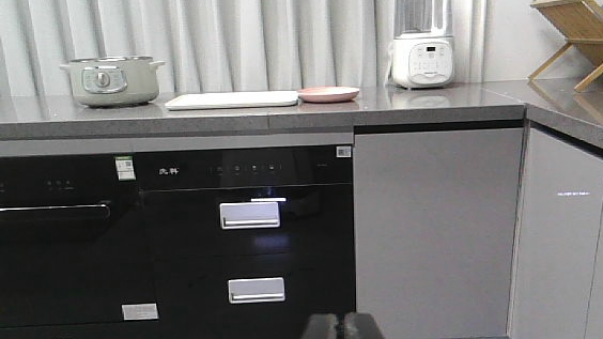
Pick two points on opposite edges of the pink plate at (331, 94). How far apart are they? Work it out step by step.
Real span ≈ 17.8 cm
Edge pixels: (298, 94), (356, 94)
Apparent span = 356 - 298 = 58 px
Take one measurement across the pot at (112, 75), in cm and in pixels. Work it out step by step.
Real span ≈ 13.5 cm
Edge pixels: (111, 57), (114, 105)
Apparent span = sqrt((114 - 111)^2 + (105 - 57)^2) = 48 px
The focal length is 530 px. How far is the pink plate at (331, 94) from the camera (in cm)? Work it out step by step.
Distance from the camera = focal length * real span / apparent span = 530 * 17.8 / 58 = 162.7 cm
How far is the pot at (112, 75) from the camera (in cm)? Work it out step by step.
Distance from the camera = focal length * real span / apparent span = 530 * 13.5 / 48 = 149.1 cm
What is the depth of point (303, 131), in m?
1.42
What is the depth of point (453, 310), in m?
1.64
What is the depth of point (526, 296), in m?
1.49
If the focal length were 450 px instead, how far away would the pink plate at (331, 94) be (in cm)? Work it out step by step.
Distance from the camera = focal length * real span / apparent span = 450 * 17.8 / 58 = 138.1 cm
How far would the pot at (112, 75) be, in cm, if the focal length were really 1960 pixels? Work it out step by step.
Distance from the camera = focal length * real span / apparent span = 1960 * 13.5 / 48 = 551.2 cm
